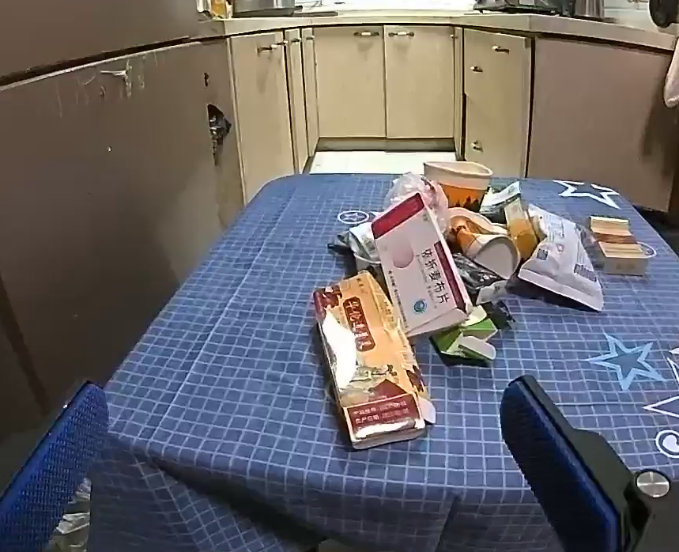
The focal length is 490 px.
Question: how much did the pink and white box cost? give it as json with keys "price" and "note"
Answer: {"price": null, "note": "can't tell the price from the photo"}

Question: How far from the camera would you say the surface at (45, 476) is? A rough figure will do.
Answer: Approx. 8 cm

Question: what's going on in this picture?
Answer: a pile of empty-looking boxes, paper cups and wrappers sits on a table with a blue checked cloth in a kitchen, with two blue-padded gripper fingers in the foreground.

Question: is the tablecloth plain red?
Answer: no, it's blue with a grid pattern

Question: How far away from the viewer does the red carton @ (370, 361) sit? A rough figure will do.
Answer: Approx. 36 cm

